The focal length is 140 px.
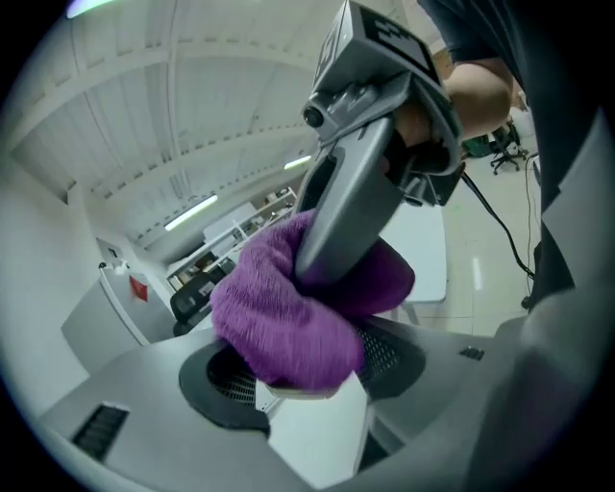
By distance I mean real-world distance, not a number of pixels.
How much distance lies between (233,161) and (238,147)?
417 millimetres

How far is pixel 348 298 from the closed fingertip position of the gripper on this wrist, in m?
0.040

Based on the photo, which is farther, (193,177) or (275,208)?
(275,208)

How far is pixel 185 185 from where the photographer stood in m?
2.199

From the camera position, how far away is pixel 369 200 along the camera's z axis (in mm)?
73

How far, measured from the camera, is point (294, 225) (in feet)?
0.330

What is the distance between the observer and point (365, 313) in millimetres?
79

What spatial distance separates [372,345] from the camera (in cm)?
5.2

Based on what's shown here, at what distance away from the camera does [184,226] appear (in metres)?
3.070

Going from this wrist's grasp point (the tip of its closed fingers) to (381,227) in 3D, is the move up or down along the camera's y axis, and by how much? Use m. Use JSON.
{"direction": "up", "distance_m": 0.063}

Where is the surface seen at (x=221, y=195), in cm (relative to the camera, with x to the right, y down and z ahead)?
(-223.9, -129.1, 346.6)

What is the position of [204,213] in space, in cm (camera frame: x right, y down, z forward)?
(-266.8, -79.2, 334.6)

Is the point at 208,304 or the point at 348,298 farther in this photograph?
the point at 208,304

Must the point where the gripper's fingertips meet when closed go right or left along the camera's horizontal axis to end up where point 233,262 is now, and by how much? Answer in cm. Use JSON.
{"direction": "left", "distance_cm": 81.9}

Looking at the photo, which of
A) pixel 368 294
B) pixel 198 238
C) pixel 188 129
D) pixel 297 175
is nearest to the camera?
pixel 368 294

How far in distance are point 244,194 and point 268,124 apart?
83.63 inches

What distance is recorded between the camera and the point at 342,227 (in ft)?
0.250

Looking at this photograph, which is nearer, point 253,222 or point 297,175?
point 253,222

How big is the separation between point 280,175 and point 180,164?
3227 mm

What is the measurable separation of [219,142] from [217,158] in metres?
0.384

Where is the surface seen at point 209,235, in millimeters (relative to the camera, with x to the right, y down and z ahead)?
(-2730, -223, 3679)

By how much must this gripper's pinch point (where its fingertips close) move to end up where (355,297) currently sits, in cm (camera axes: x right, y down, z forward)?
(2.1, -2.2, -3.0)

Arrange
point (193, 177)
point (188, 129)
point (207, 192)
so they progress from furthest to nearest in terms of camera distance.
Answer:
point (207, 192) > point (193, 177) > point (188, 129)

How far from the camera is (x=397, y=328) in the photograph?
0.169 feet

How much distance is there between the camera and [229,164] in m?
2.714

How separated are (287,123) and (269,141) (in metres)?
0.587
